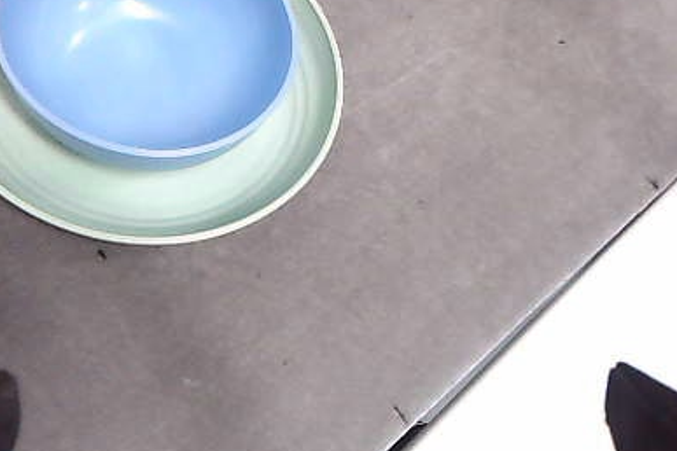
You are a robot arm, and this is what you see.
Is the blue bowl seen at (140, 30) left or right of the gripper, and by how much? Report lengths in cm.
Answer:
left: 9.4 centimetres
Determine how far the end effector tips are from the plate seen at (95, 198). Report lengths in cm.
Answer:
approximately 27.5 centimetres
How far ahead along the tool axis is the blue bowl seen at (140, 30) from the TCP? Report lengths in cm.
Answer:
approximately 32.3 centimetres
